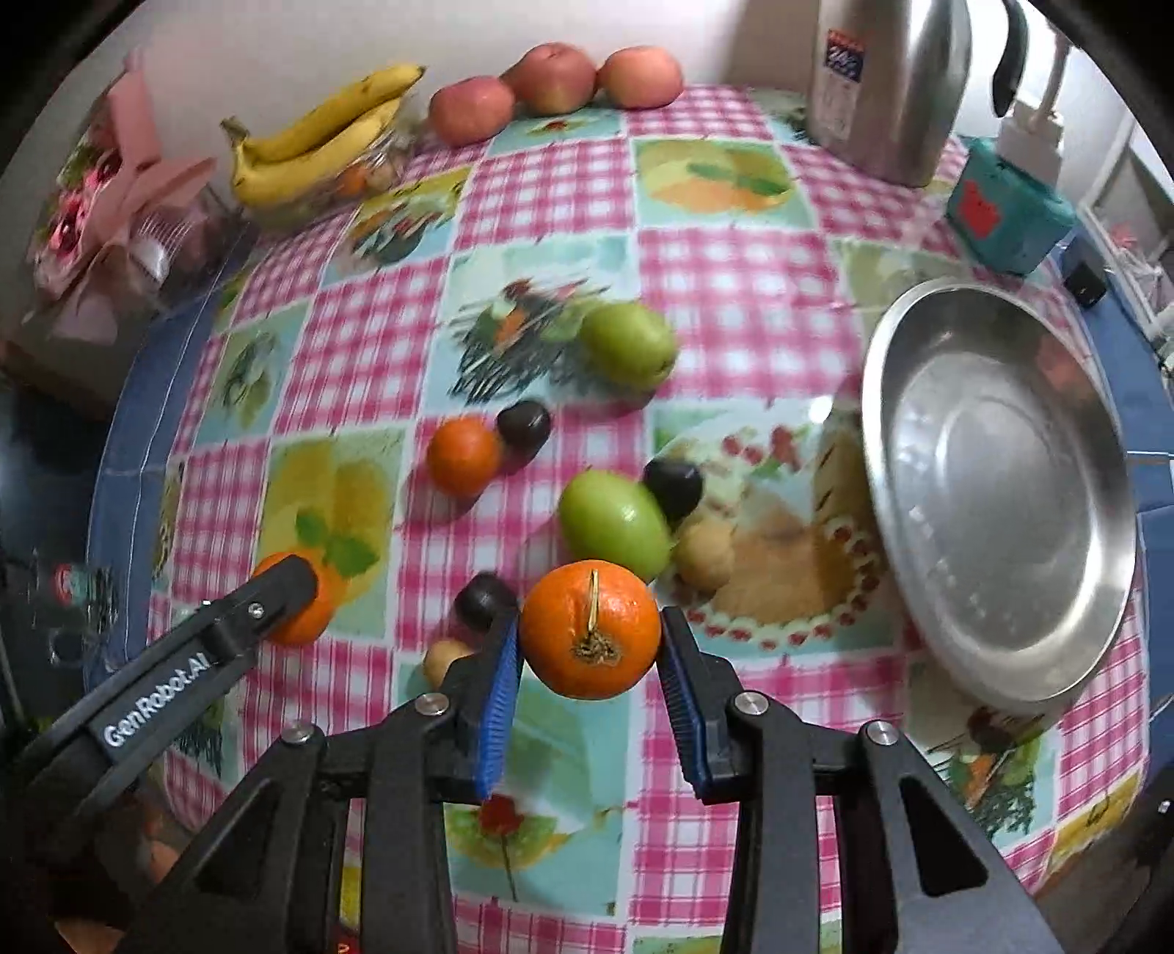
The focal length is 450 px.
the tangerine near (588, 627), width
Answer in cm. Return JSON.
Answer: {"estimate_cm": 3.5}
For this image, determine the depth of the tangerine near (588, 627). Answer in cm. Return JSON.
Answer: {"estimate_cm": 9.8}
